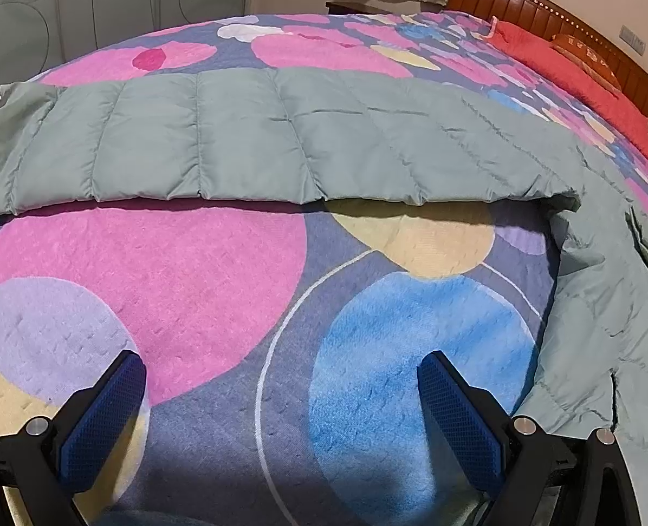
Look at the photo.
- Locate the bedspread and estimate the distance from the camera (inches).
- (x=154, y=282), 4.4 inches
- Judge whether pixel (x=177, y=314) lies more than 7.9 inches away from the camera. Answer yes or no.
- no
- Would you say the pale green quilted jacket located at (x=228, y=135) is behind pixel (x=99, y=290), depth-wise, from the camera's view? Answer yes or no.
- yes
